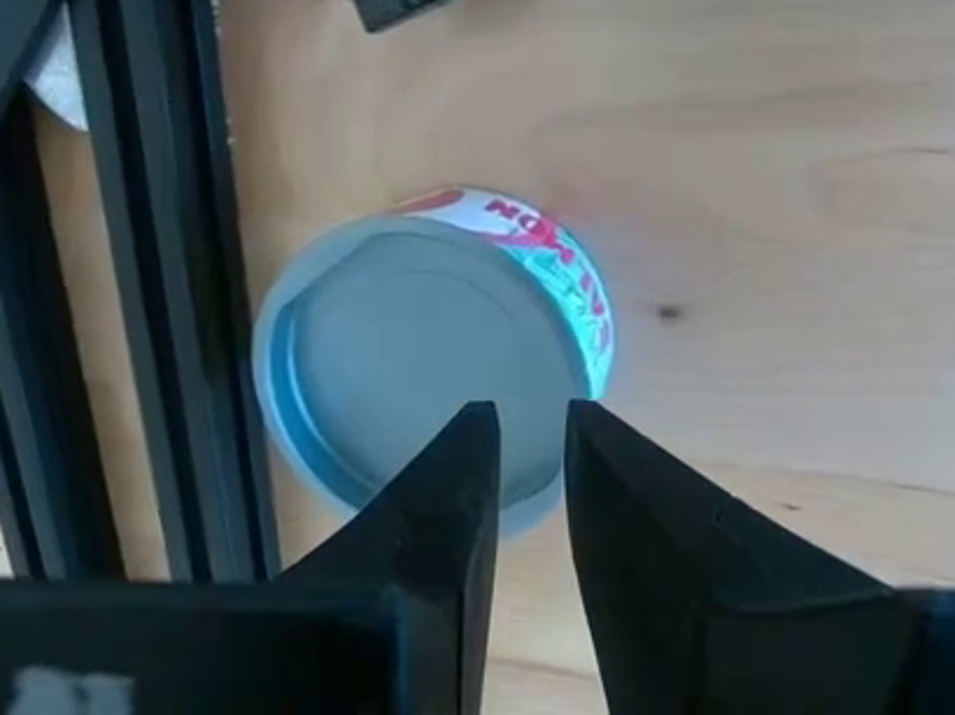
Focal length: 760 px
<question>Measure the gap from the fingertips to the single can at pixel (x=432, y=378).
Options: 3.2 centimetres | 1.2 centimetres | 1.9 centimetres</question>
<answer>3.2 centimetres</answer>
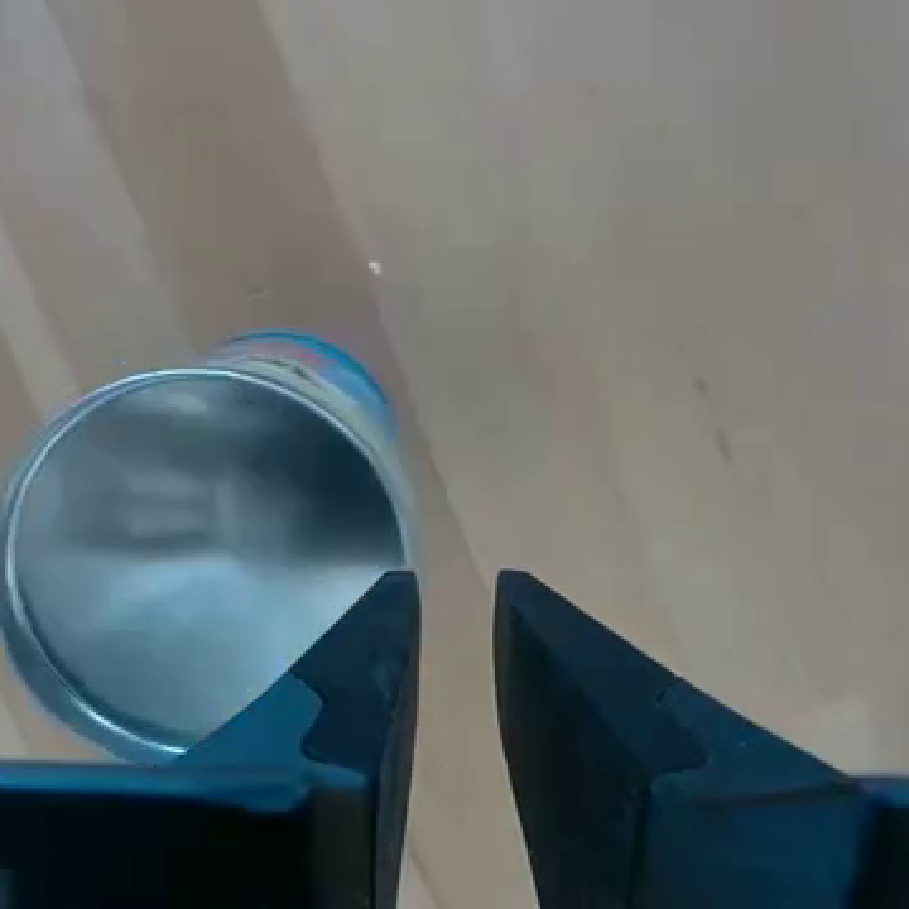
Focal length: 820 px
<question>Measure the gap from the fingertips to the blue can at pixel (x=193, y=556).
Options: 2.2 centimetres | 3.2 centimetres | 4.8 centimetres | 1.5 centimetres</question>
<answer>4.8 centimetres</answer>
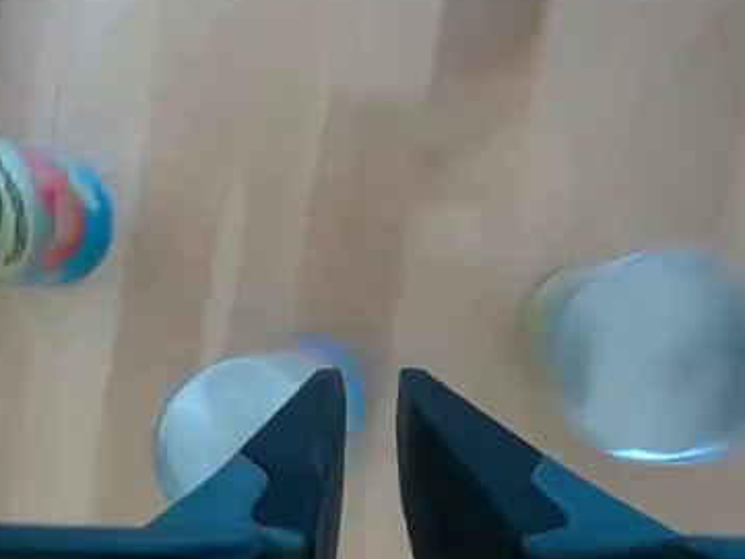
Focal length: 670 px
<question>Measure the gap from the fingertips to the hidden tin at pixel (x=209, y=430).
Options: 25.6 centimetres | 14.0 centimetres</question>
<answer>14.0 centimetres</answer>
